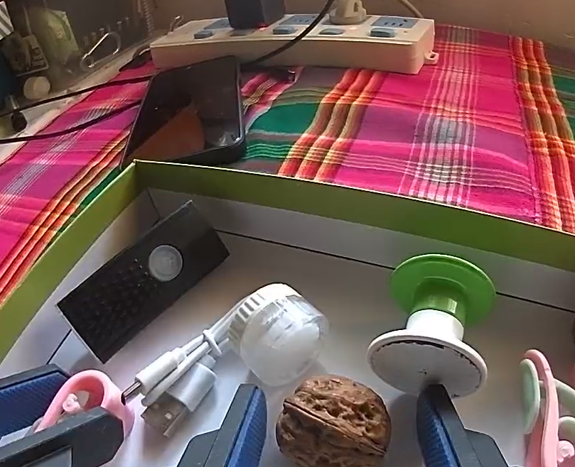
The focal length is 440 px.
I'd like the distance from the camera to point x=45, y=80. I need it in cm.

It's 43.3 centimeters away.

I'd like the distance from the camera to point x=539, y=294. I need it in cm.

It's 13.1 centimeters away.

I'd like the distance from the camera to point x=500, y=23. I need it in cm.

It's 38.3 centimeters away.

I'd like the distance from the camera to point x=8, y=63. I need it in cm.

It's 44.3 centimeters away.

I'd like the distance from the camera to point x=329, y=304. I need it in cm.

It's 15.4 centimeters away.

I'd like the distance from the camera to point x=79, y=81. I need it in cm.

It's 43.3 centimeters away.

